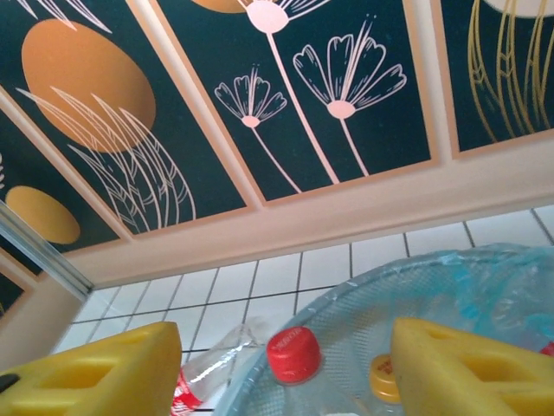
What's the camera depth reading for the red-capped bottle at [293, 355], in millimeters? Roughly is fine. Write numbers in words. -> one hundred eighty-five millimetres
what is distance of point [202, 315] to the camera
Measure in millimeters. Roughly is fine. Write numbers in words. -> six hundred seventy-six millimetres
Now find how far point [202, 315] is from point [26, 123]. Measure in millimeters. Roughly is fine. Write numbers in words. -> four hundred ninety-five millimetres
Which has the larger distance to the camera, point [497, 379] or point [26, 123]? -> point [26, 123]
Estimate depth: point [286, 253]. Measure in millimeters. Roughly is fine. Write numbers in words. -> seven hundred twelve millimetres
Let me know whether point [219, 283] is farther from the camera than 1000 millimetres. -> no
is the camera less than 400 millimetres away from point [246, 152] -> no
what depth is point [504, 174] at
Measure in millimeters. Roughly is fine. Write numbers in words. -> five hundred sixty-five millimetres
